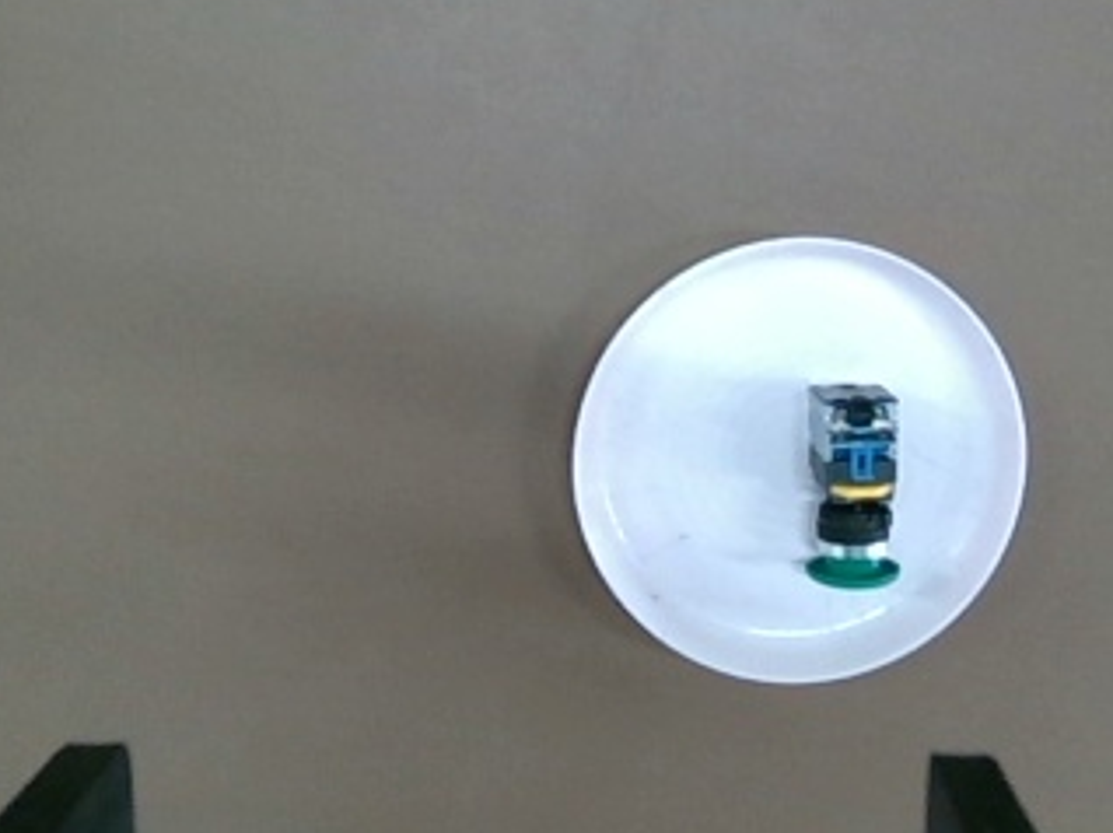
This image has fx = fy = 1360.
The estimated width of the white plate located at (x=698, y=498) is 18.3 cm.
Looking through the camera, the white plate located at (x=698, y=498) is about 55.8 cm away.
